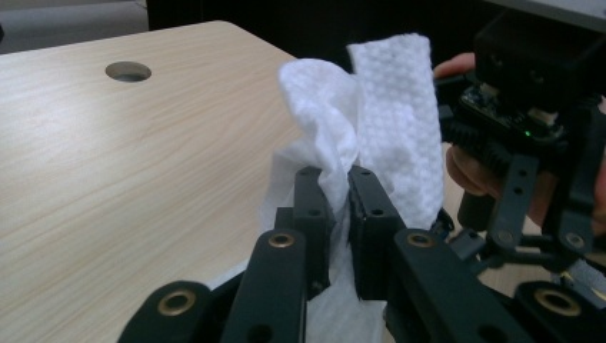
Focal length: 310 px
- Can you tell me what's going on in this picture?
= A black gripper is in front of a light wood-grain tabletop with crumpled white cloth or tissue-like material between its jaws, while a hand and another black mechanical device are visible on the right.
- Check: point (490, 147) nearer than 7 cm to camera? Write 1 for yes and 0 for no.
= 0
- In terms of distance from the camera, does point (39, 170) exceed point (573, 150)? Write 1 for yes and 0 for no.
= 1
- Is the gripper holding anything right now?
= Yes, it is pinching a crumpled piece of soft white material that looks like a wipe or tissue.
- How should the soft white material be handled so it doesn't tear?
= Grip gently and avoid pulling hard.
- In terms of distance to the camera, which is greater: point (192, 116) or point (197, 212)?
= point (192, 116)
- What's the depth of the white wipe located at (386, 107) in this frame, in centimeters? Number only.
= 11.3
